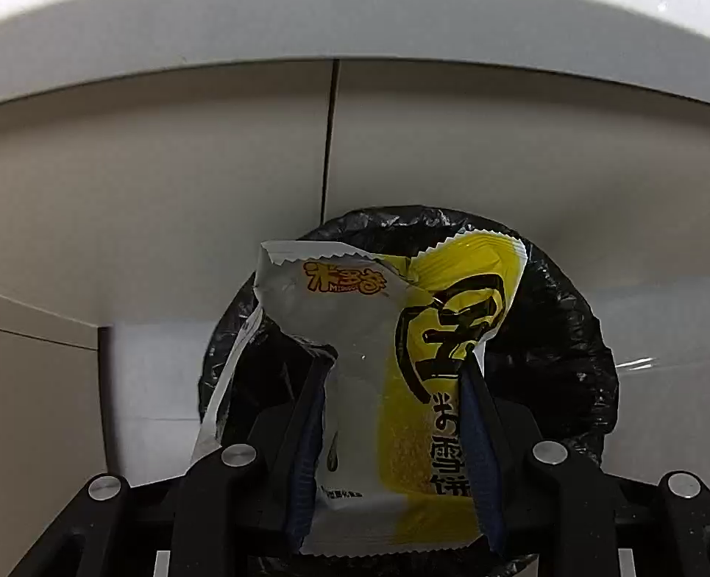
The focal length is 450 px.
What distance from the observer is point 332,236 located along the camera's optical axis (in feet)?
0.962

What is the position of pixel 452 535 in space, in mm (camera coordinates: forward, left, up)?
(106, -24, -66)

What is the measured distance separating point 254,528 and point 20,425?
0.630m

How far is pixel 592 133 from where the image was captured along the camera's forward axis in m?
0.210

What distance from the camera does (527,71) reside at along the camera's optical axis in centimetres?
16.1

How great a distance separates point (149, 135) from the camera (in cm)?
18.9

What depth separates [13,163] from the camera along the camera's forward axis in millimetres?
184

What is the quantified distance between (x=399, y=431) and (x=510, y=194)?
228 millimetres

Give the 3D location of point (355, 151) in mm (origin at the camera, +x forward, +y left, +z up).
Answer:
(228, 1, 70)

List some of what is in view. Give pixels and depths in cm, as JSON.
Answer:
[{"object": "black-lined bin", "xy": [573, 341], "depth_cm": 30.4}, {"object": "yellow snack bag", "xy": [441, 370], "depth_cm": 11.7}]

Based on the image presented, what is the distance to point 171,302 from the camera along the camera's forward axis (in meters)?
0.580

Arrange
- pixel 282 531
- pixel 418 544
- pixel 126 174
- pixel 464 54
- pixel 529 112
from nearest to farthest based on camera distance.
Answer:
pixel 282 531 < pixel 418 544 < pixel 464 54 < pixel 529 112 < pixel 126 174

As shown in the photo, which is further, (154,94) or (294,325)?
(154,94)

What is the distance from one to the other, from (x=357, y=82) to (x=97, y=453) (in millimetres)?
817

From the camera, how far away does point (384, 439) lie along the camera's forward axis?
11.1cm

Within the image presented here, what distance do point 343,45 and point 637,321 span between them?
3.709 feet

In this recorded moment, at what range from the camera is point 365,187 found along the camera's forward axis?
27.1 cm

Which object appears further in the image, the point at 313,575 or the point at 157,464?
the point at 157,464
